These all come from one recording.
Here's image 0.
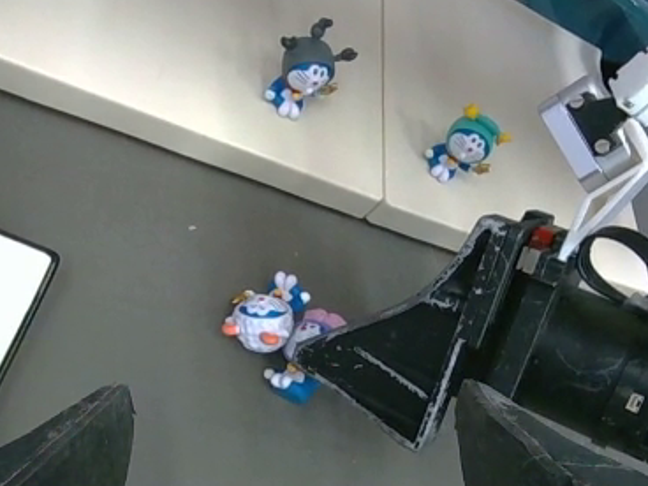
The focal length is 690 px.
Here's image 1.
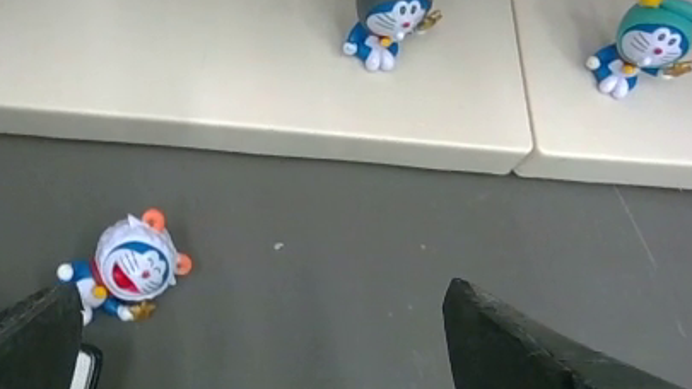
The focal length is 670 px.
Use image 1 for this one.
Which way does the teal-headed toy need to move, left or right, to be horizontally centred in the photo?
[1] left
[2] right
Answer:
[1] left
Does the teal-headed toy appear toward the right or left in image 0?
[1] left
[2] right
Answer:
[2] right
